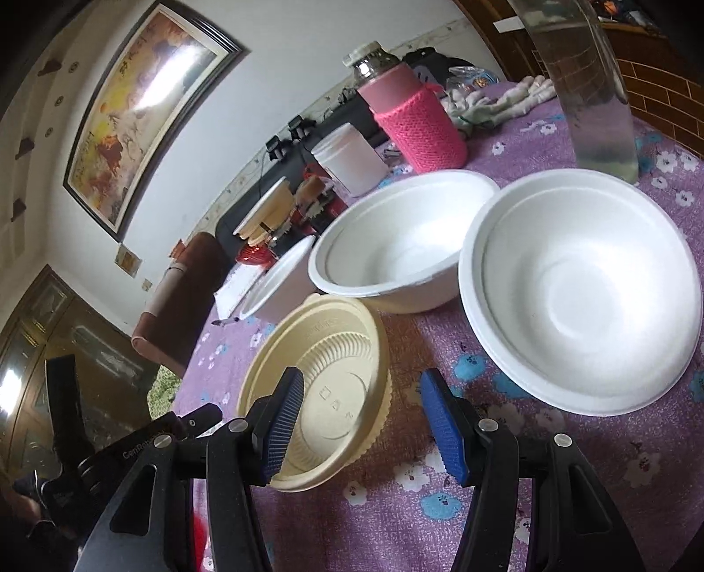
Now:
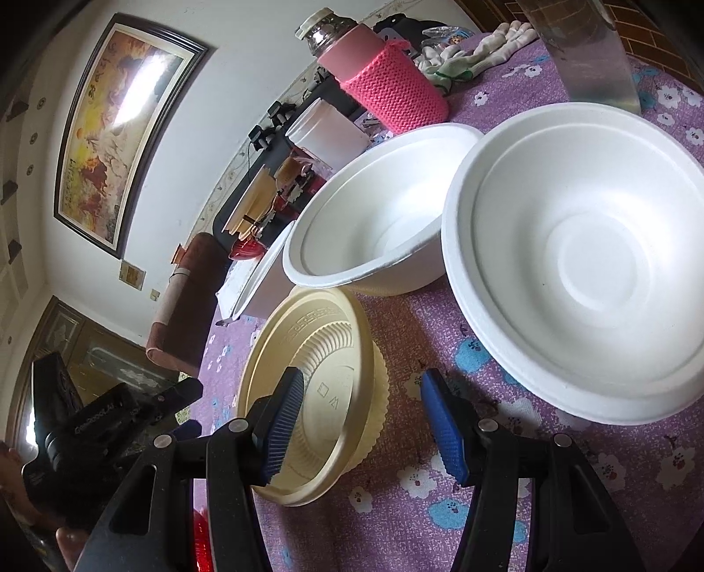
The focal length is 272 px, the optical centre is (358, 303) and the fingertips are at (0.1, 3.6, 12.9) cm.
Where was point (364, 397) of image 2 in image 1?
[376, 398]
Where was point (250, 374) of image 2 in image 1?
[254, 374]
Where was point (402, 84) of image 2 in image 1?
[431, 126]
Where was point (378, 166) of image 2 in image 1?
[401, 198]
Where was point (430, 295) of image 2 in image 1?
[435, 316]
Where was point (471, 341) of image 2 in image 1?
[469, 356]
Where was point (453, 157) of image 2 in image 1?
[469, 201]
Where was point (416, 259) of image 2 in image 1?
[434, 283]
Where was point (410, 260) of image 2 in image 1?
[430, 283]
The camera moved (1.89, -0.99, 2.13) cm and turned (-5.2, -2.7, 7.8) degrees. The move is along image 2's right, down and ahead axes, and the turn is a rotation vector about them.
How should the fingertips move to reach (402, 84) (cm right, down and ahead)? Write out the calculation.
In image 1: (431, 126)
Lens distortion: large, but it mostly cancels out here
Without the rotation = (431, 126) rotated by (5.2, 2.7, -7.8) degrees = (422, 76)
Shift in x = 422 - 402 = 20 px
Pixels from centre = 422 - 358 = 64 px
Depth = (focal length * move right - pixels from centre * move ahead) / shift = (272 * 1.89 - 64 * 2.13) / 20 = (514.08 - 136.32) / 20 = 377.76 / 20 = 18.9 cm
Right of the camera: about 4.1 cm
Down from the camera: about -20.3 cm
Offset = (right, down, depth) - fingertips = (4.1, -20.3, 18.9) - (0.1, 3.6, 12.9) = (4.0, -23.9, 6.0) cm
Would the fingertips close on that exact spot? no
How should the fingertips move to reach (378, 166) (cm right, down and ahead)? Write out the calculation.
In image 1: (401, 198)
Lens distortion: small
Without the rotation = (401, 198) rotated by (5.2, 2.7, -7.8) degrees = (399, 162)
Shift in x = 399 - 378 = 21 px
Pixels from centre = 399 - 358 = 41 px
Depth = (focal length * move right - pixels from centre * move ahead) / shift = (272 * 1.89 - 41 * 2.13) / 21 = (514.08 - 87.33) / 21 = 426.75 / 21 = 20.3 cm
Right of the camera: about 1.6 cm
Down from the camera: about -11.2 cm
Offset = (right, down, depth) - fingertips = (1.6, -11.2, 20.3) - (0.1, 3.6, 12.9) = (1.5, -14.8, 7.4) cm
Would the fingertips close on that exact spot? no
